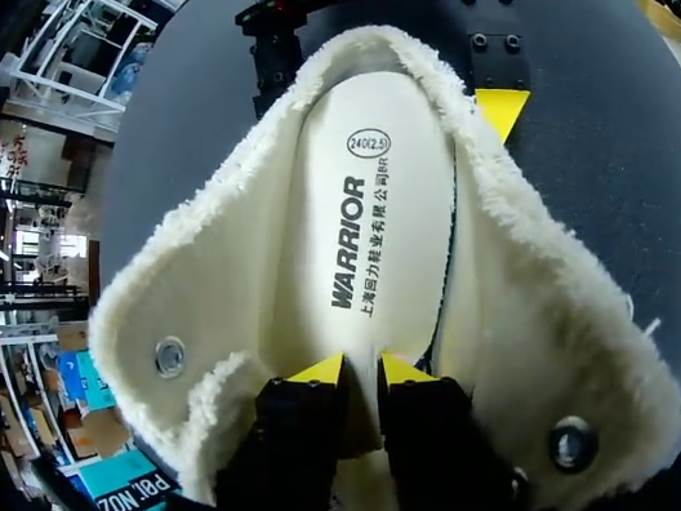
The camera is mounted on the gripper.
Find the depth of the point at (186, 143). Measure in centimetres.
19.2 cm
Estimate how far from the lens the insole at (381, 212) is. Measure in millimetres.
89 mm
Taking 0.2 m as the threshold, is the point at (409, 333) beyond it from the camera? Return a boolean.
False
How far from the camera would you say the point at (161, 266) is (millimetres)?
52 mm
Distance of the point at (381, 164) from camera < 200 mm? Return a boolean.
True
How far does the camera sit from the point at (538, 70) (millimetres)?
86 mm
